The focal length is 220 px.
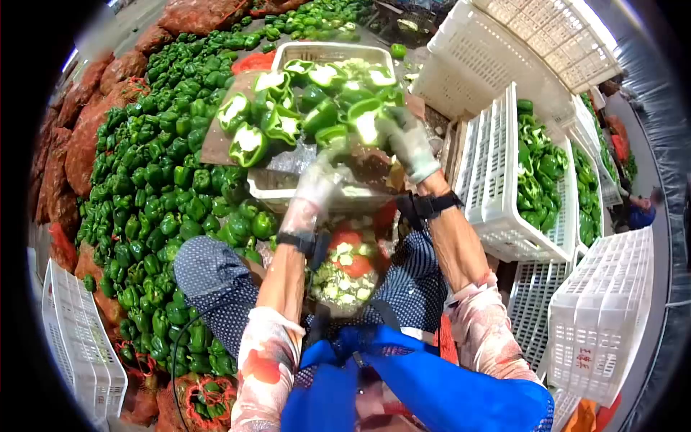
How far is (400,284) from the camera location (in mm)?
477

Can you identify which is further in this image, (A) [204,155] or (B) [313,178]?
(A) [204,155]

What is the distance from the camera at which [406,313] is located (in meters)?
0.429

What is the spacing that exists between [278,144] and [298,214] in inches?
7.71

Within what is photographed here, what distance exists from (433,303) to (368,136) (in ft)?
1.205

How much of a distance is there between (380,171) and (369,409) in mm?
422

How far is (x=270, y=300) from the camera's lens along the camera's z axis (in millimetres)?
279

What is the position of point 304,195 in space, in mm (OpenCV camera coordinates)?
(-95, -44, 337)

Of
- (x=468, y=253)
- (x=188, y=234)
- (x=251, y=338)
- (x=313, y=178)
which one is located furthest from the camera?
(x=188, y=234)

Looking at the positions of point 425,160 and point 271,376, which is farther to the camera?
point 425,160

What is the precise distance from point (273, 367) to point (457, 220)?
0.318 meters

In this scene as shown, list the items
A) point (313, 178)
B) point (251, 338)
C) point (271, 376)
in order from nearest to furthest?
point (271, 376), point (251, 338), point (313, 178)

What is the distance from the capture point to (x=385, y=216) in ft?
2.378

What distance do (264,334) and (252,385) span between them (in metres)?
0.078

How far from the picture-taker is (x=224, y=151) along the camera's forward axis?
1.324 ft

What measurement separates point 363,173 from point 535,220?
1.707 feet

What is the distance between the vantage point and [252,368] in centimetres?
20.2

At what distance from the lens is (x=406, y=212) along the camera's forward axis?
371 mm

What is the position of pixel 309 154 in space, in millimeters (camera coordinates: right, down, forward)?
(-115, -142, 434)

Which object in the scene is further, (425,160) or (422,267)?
(422,267)

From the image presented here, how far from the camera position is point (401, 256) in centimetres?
54.5

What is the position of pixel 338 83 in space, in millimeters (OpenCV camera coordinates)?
(-60, -322, 435)

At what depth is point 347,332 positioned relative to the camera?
0.357 meters
